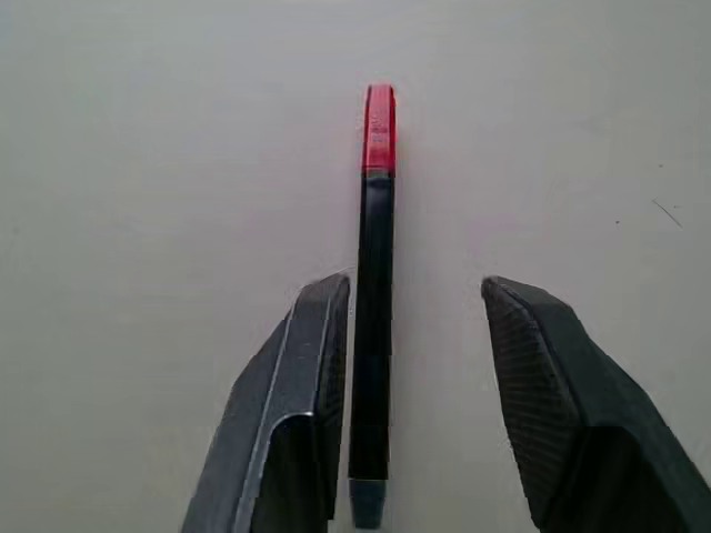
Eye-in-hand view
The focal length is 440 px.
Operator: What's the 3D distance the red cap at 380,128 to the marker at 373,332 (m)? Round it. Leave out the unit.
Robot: 0.06
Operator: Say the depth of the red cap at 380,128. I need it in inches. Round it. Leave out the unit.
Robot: 5
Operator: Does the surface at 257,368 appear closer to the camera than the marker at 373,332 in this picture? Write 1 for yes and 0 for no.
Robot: 1
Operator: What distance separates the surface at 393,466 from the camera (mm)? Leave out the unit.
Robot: 114
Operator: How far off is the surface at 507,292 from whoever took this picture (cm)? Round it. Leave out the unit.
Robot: 9
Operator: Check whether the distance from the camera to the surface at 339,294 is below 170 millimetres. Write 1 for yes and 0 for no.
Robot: 1
